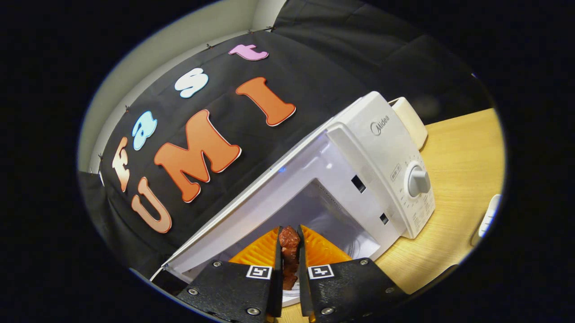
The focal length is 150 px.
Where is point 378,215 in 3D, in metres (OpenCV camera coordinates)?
(0.116, 0.073, 0.146)

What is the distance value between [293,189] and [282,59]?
0.852 m

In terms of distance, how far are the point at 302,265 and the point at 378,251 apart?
0.634 feet

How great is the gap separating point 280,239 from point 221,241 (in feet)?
0.240

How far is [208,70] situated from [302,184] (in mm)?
866

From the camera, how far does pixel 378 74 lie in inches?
20.14

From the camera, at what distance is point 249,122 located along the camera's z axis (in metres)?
0.562

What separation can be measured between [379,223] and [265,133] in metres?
0.536

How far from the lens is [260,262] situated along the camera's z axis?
6.9 cm

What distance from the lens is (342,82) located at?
0.636m

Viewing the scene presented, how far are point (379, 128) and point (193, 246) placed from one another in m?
0.252

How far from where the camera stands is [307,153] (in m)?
0.130

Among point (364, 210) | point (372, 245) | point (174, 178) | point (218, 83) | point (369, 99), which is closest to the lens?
point (369, 99)

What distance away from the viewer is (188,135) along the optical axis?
49.3cm

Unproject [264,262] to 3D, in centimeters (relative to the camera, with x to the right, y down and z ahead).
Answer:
(-1.6, 7.0, 7.0)

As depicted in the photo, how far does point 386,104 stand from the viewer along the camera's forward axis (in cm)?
11.6

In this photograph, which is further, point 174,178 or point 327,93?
point 327,93

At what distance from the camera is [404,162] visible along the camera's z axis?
0.397 feet

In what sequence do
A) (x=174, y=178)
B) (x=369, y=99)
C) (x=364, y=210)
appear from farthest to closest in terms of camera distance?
(x=174, y=178)
(x=364, y=210)
(x=369, y=99)

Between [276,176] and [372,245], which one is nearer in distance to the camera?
[276,176]

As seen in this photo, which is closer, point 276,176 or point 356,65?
point 276,176

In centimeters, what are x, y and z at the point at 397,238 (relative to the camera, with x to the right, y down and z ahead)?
(18.9, 14.5, 16.1)

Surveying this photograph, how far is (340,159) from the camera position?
134 millimetres
